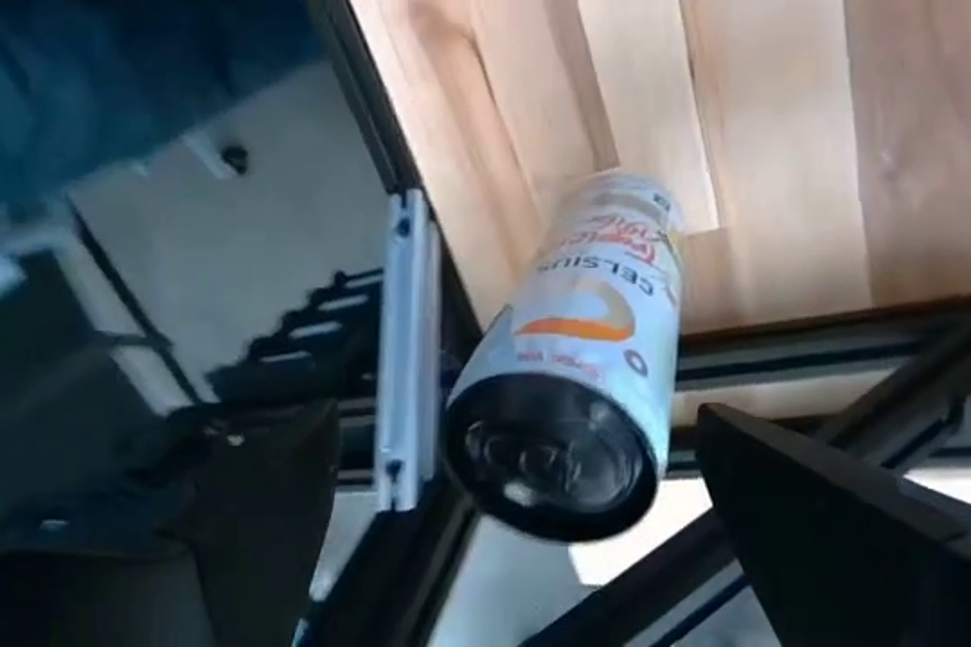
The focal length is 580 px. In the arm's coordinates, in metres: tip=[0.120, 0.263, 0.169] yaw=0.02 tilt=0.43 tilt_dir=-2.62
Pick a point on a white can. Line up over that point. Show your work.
White can: at (576, 378)
Spot straight below the gripper: (604, 277)
Gap right in the picture ≈ 0.002 m
Gap up in the picture ≈ -0.008 m
Picture right, in the arm's axes = (cos(yaw), sin(yaw)) = (cos(0.02), sin(0.02)) = (1.000, 0.020)
Picture up, in the arm's axes = (-sin(yaw), cos(yaw)) = (-0.020, 1.000)
Move = gap right × picture right + gap up × picture up = 0.002 × (1.000, 0.020) + (-0.008) × (-0.020, 1.000) = (0.002, -0.008) m
Goal = tip + move = (0.120, 0.263) + (0.002, -0.008) = (0.122, 0.255) m
Distance to move = √(0.002² + (-0.008)²) = 0.008 m
Lined up before the move (within 0.02 m)? 0.008 < 0.02, so yes
